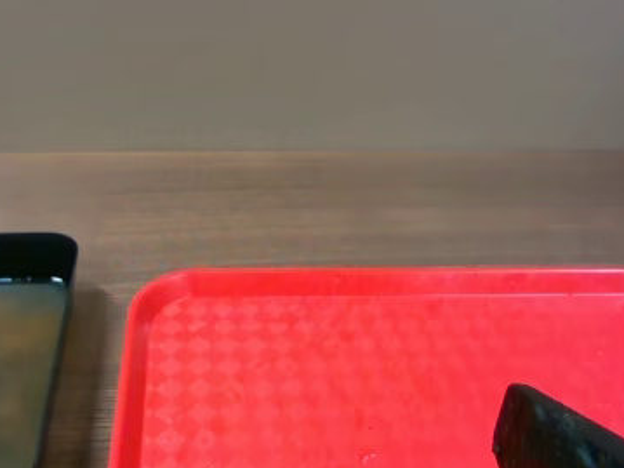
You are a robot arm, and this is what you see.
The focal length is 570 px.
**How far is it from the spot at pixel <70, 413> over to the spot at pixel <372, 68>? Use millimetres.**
~446mm.

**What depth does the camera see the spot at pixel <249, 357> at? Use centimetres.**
~34.0cm.

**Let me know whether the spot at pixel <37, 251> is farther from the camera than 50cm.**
No.

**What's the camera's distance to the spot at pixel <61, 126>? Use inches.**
~21.5in.

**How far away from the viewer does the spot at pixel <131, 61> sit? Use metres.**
~0.529m.

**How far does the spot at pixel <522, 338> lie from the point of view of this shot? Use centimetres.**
~39.1cm.

